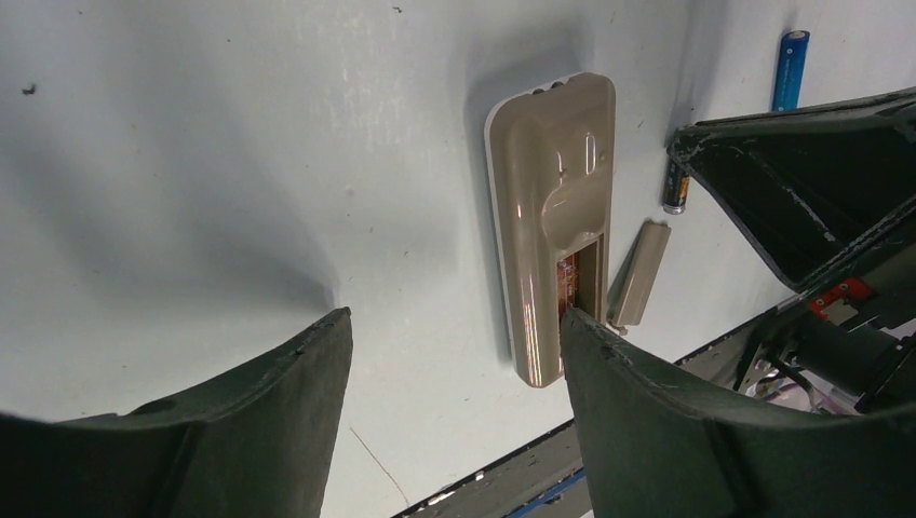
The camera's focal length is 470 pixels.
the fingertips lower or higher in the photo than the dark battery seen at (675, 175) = lower
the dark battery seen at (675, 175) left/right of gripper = right
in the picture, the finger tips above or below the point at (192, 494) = above
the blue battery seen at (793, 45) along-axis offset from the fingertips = 139 millimeters
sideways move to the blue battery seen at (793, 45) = 161 millimeters right
